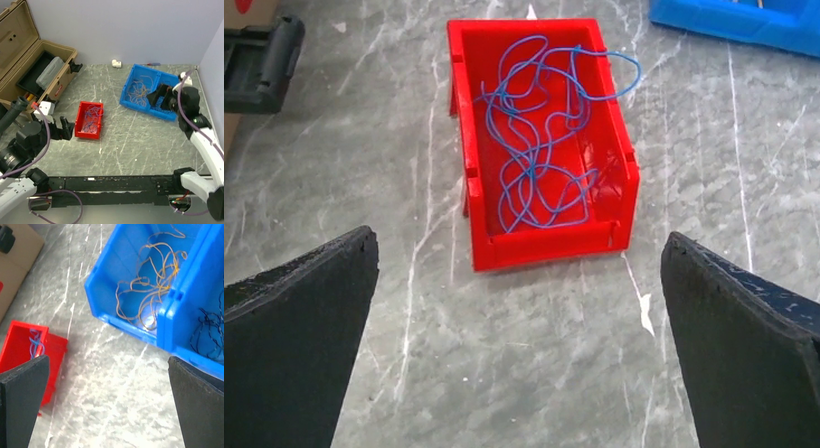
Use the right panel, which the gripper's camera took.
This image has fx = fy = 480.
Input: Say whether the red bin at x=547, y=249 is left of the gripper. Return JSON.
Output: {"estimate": false}
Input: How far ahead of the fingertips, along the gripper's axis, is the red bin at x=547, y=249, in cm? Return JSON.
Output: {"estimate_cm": 10.5}
